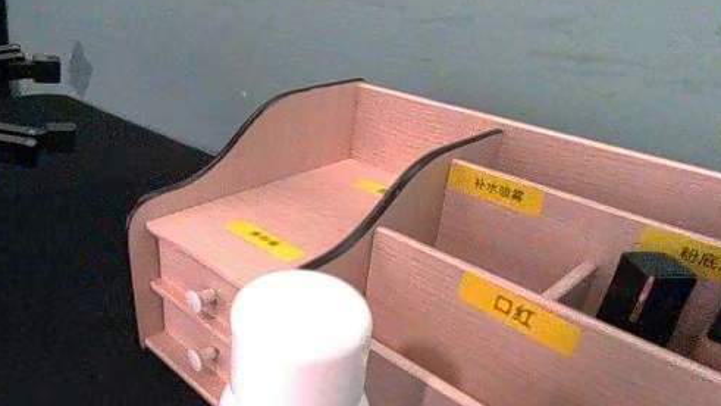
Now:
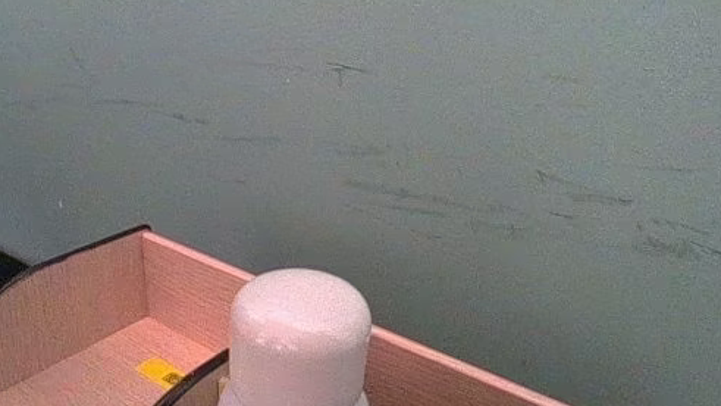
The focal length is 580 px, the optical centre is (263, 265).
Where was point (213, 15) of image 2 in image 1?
out of view
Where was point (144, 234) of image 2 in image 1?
[360, 84]
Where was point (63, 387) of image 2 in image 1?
[301, 189]
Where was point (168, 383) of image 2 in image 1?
[380, 193]
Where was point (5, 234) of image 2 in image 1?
[182, 126]
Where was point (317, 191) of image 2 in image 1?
[501, 62]
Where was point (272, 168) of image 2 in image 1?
[461, 44]
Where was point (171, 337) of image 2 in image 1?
[373, 170]
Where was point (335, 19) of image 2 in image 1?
out of view
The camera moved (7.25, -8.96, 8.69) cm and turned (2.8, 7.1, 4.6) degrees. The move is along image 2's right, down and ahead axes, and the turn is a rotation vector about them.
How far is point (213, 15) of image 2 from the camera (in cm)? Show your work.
Same point in image 1: out of view, so can't triangulate
Depth by eye ≈ 33.4 cm
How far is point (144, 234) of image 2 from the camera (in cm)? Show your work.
Same point in image 1: (360, 84)
Lens distortion: small
Corrected for the turn = (360, 84) rotated by (-2.8, -7.1, -4.6) degrees = (273, 112)
Shift in x = 273 - 144 = 129 px
Pixels from centre = 273 - 263 = 10 px
Depth = (focal length * move right - pixels from centre * move ahead) / shift = (580 * 7.25 - 10 * 8.69) / 129 = (4205 - 86.9) / 129 = 4118.1 / 129 = 31.9 cm
